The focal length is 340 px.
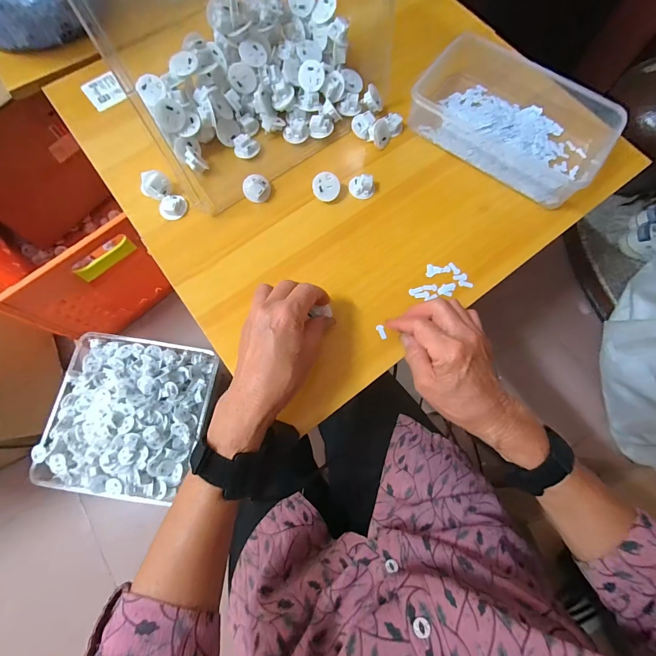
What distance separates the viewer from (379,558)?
0.338 meters

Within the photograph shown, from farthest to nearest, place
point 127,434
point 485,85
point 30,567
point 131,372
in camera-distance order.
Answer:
point 30,567
point 131,372
point 127,434
point 485,85

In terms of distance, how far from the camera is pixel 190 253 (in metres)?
0.401

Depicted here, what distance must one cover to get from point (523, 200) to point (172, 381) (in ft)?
2.240

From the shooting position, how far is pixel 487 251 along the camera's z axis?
0.405m

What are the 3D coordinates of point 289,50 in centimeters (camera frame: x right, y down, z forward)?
(-4.9, -35.1, 42.7)

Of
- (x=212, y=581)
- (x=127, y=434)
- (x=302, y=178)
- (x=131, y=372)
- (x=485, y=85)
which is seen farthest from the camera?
(x=131, y=372)

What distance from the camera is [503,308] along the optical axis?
35.68 inches

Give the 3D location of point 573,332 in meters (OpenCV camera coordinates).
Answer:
(0.657, 0.011, 0.902)

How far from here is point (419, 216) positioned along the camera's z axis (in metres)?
0.419

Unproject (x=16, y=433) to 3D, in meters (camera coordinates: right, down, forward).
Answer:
(-0.657, 0.223, 0.712)

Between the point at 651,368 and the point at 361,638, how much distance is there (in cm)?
86.4

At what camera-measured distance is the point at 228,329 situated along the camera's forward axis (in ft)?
1.227

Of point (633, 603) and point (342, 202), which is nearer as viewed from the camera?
point (633, 603)

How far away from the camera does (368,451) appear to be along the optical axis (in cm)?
44.9

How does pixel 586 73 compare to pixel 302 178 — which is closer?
pixel 302 178

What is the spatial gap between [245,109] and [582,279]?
985 mm

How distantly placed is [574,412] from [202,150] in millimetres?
971

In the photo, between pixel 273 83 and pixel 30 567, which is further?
pixel 30 567

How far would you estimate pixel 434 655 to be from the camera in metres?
0.243

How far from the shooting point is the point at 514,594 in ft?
0.957

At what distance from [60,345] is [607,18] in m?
1.545

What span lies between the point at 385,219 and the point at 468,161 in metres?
0.142
